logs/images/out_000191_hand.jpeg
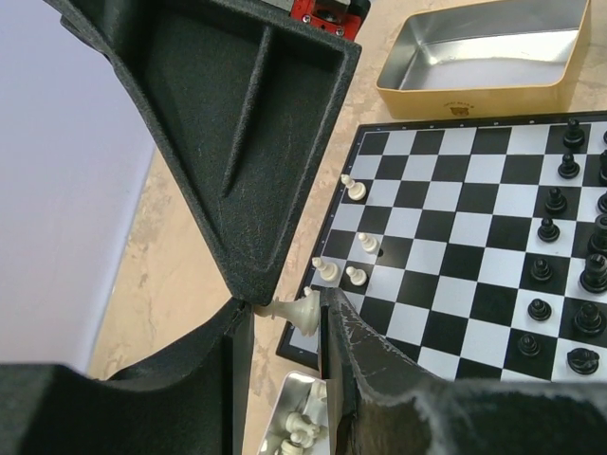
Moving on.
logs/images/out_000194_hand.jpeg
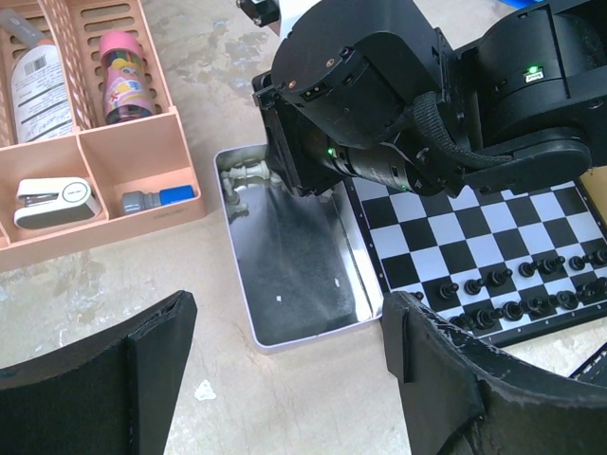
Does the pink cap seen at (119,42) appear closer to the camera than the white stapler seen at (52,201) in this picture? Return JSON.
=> {"value": false}
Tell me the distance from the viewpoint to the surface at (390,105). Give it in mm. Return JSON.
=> {"value_mm": 193}
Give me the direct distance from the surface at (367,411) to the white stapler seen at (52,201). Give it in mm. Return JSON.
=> {"value_mm": 329}
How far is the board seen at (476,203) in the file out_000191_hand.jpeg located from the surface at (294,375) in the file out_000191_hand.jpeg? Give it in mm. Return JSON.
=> {"value_mm": 223}
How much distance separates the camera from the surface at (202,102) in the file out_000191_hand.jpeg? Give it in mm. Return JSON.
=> {"value_mm": 117}
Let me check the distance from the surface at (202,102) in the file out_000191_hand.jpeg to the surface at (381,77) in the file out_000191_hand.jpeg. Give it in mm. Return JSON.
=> {"value_mm": 389}
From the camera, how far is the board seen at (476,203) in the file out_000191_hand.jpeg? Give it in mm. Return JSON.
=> {"value_mm": 365}
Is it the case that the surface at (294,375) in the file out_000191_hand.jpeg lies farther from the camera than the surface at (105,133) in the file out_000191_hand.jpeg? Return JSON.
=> {"value": false}
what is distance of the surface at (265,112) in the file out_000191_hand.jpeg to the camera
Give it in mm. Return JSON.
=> {"value_mm": 118}
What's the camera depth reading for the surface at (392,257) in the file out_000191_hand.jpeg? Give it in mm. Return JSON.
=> {"value_mm": 385}
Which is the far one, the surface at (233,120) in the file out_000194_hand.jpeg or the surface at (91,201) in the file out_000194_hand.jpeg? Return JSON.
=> {"value": "surface at (233,120) in the file out_000194_hand.jpeg"}
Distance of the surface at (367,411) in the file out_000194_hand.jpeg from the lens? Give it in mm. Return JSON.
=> {"value_mm": 356}
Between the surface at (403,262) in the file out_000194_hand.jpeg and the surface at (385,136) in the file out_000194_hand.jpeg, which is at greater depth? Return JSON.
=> {"value": "surface at (403,262) in the file out_000194_hand.jpeg"}
